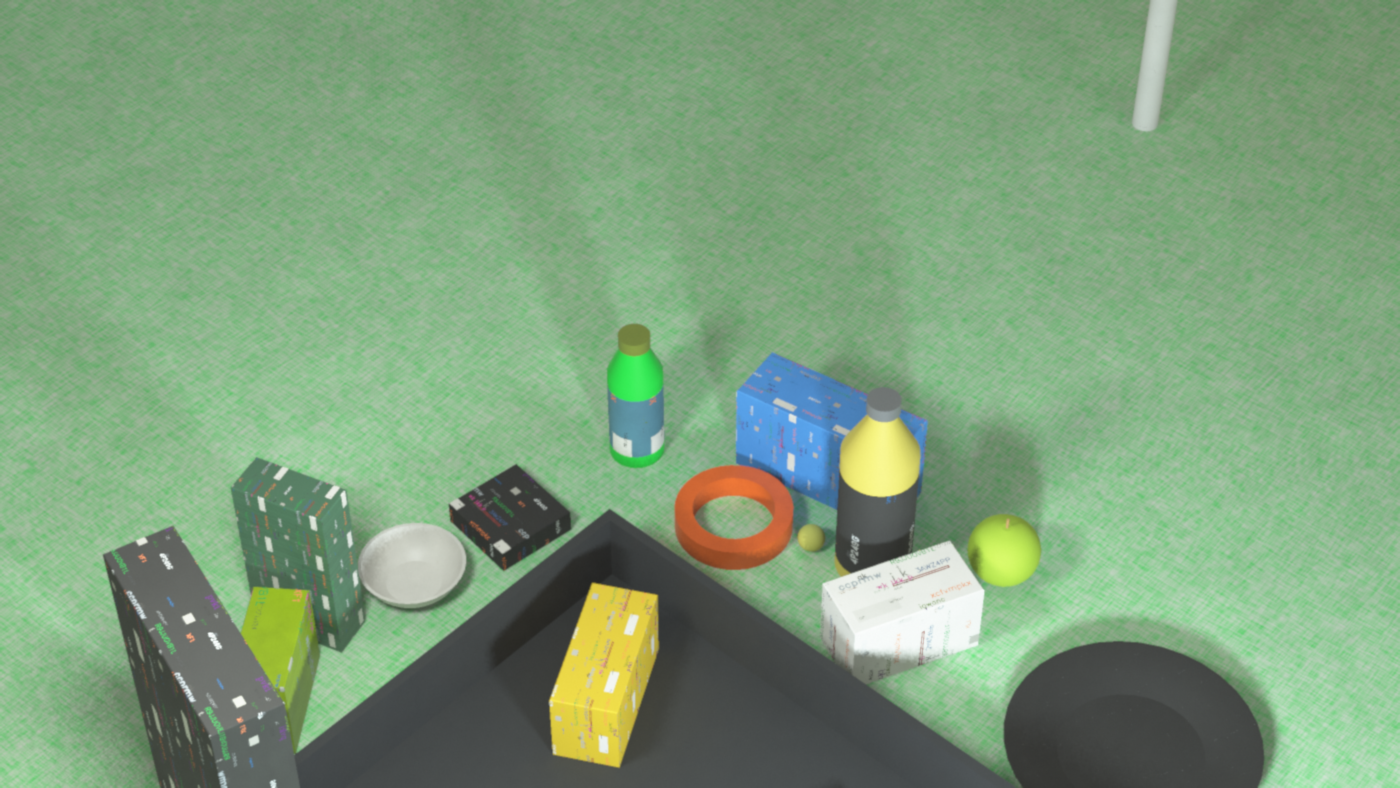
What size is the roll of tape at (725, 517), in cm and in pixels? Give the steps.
Real size ≈ 10.8 cm
Endpoints: (674, 517), (792, 517)
Size in pixels = 792 − 674 = 118 px
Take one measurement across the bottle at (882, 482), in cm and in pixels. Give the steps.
Real size ≈ 6.8 cm
Endpoints: (839, 480), (917, 485)
Size in pixels = √((917 − 839)² + (485 − 480)²) = 78 px
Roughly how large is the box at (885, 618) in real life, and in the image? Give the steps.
Real size ≈ 14.7 cm
Endpoints: (822, 641), (980, 586)
Size in pixels = √((980 − 822)² + (641 − 586)²) = 167 px
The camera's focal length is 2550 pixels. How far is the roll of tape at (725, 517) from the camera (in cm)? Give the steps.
Distance from the camera = focal length × real size ÷ size in pixels = 2550 × 10.8 ÷ 118 = 233.4 cm
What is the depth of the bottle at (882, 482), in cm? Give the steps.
Distance from the camera = focal length × real size ÷ size in pixels = 2550 × 6.8 ÷ 78 = 222.3 cm
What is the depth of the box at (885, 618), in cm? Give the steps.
Distance from the camera = focal length × real size ÷ size in pixels = 2550 × 14.7 ÷ 167 = 224.5 cm
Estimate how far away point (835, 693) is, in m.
2.146
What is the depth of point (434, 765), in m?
2.154
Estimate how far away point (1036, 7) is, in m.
2.929
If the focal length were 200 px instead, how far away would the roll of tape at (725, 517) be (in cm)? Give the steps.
Distance from the camera = focal length × real size ÷ size in pixels = 200 × 10.8 ÷ 118 = 18.3 cm
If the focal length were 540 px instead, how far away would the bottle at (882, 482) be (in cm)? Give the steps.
Distance from the camera = focal length × real size ÷ size in pixels = 540 × 6.8 ÷ 78 = 47.1 cm
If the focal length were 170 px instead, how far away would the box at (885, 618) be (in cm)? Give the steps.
Distance from the camera = focal length × real size ÷ size in pixels = 170 × 14.7 ÷ 167 = 15.0 cm
